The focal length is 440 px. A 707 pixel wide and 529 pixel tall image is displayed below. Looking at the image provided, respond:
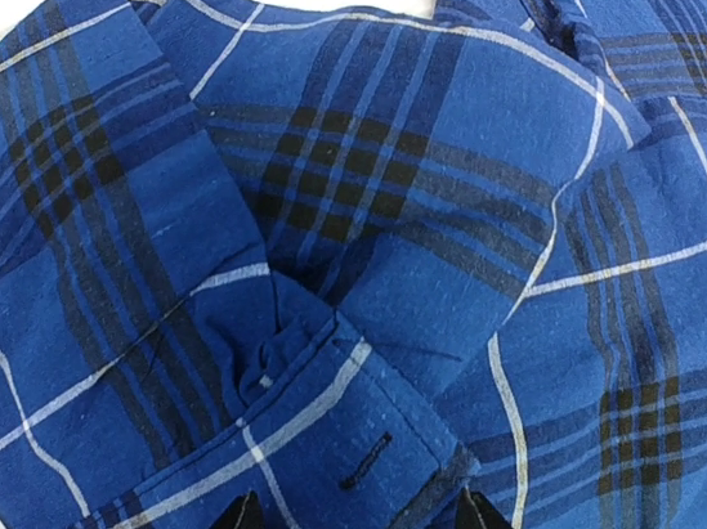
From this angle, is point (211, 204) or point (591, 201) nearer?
point (211, 204)

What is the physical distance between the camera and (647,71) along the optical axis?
0.470ft

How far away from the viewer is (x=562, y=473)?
116mm

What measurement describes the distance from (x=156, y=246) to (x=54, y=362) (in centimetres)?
4.8

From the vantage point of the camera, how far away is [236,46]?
0.132m

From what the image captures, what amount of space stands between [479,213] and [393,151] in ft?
0.087

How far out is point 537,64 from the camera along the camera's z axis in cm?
10.5

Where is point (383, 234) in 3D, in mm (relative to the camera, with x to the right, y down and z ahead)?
(7, -7, 108)

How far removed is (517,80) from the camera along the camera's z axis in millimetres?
105

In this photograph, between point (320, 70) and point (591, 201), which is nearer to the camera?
point (320, 70)

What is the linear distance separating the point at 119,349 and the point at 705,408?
7.53 inches

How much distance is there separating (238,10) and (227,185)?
83 millimetres

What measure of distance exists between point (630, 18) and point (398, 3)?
0.353 feet

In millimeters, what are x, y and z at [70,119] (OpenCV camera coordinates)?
(-85, -45, 107)

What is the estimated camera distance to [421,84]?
10.8 centimetres

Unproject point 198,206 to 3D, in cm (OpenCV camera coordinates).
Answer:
(-3.9, -1.5, 10.6)

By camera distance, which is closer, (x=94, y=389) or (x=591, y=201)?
(x=94, y=389)

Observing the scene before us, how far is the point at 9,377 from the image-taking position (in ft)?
0.332

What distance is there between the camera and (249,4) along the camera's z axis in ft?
0.467

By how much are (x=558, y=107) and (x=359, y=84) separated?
5.4 centimetres

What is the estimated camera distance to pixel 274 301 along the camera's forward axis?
0.102m
